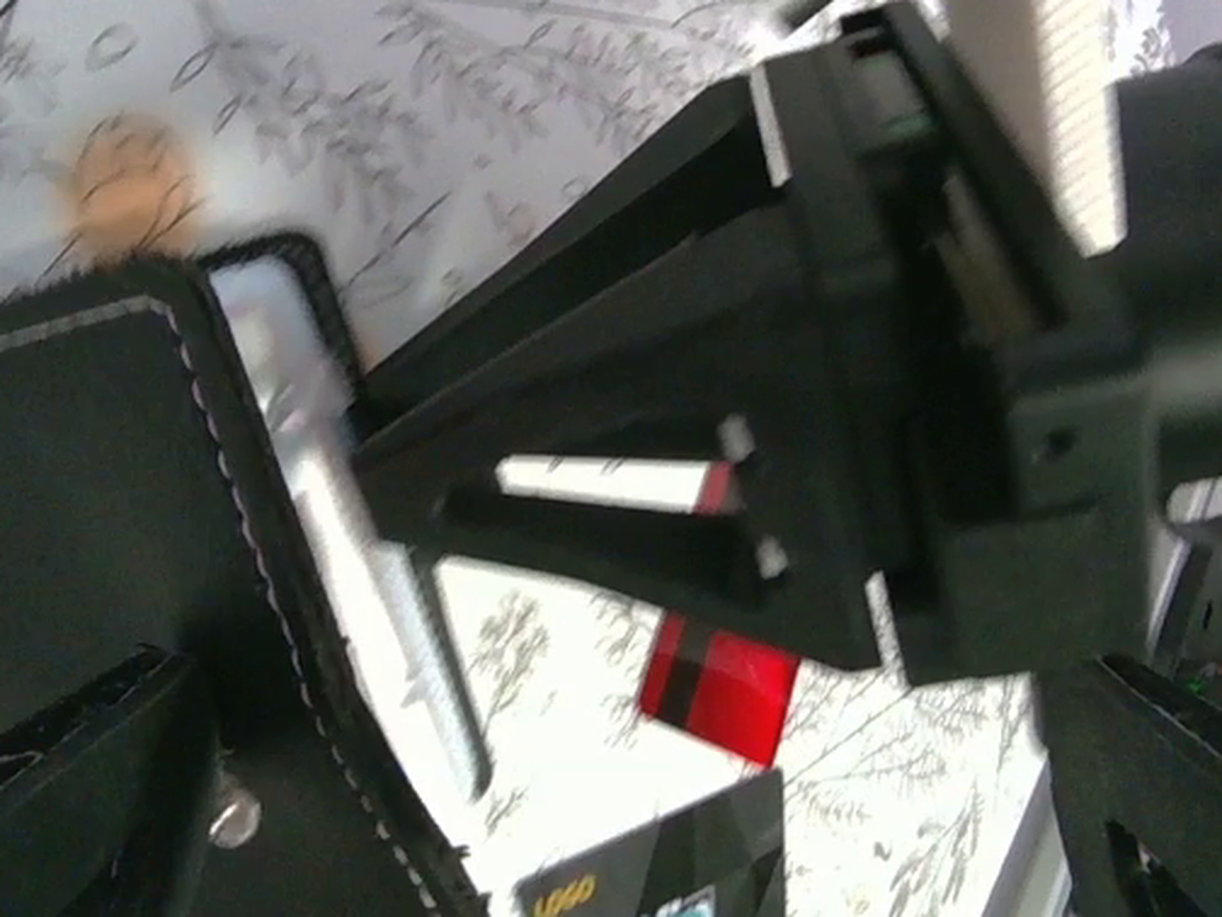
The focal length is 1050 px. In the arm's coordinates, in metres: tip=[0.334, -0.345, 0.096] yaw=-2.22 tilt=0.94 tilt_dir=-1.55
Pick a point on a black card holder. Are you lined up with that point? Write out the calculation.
Black card holder: at (3, 491)
Spot straight below the gripper: (210, 603)
Gap right in the image ≈ -0.040 m
Gap up in the image ≈ 0.019 m
Image right, in the arm's axes = (cos(yaw), sin(yaw)) = (cos(-2.22), sin(-2.22)) = (-0.605, -0.797)
Image up, in the arm's axes = (-sin(yaw), cos(yaw)) = (0.797, -0.605)
Move = gap right × image right + gap up × image up = -0.040 × (-0.605, -0.797) + 0.019 × (0.797, -0.605) = (0.039, 0.020) m
Goal = tip + move = (0.334, -0.345) + (0.039, 0.020) = (0.373, -0.325) m
Length of the move = √(0.039² + 0.020²) = 0.044 m
Lined up (within 0.02 m)? 0.044 ≥ 0.02, so no
